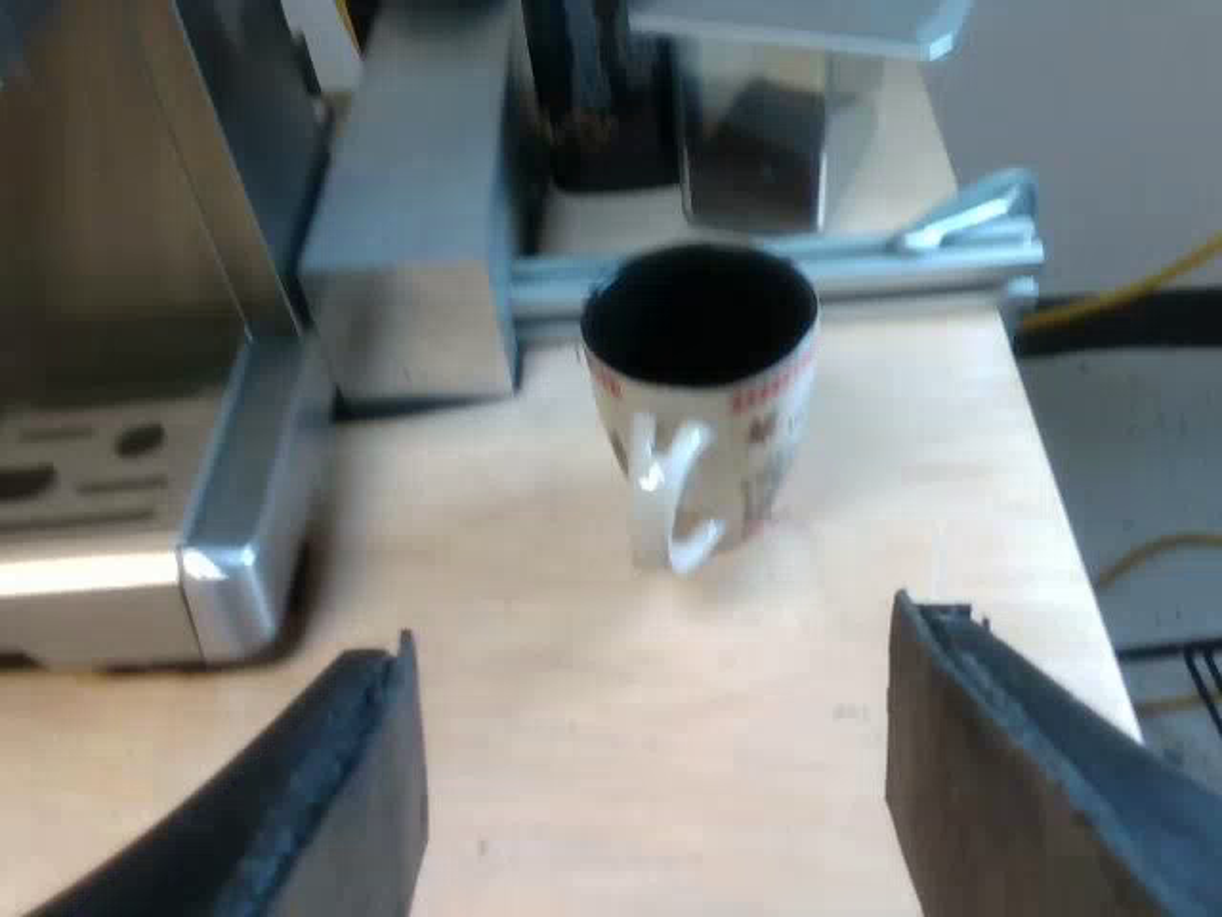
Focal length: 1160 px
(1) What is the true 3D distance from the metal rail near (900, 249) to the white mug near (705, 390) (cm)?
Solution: Roughly 19.8 centimetres
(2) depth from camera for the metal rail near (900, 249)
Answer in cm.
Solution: Roughly 52.9 centimetres
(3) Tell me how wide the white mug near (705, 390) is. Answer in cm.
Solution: Roughly 7.4 centimetres
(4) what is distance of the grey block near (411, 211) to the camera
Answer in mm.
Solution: Roughly 499 millimetres
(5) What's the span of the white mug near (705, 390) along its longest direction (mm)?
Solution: Roughly 112 millimetres
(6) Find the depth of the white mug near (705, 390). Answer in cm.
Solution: Roughly 37.4 centimetres
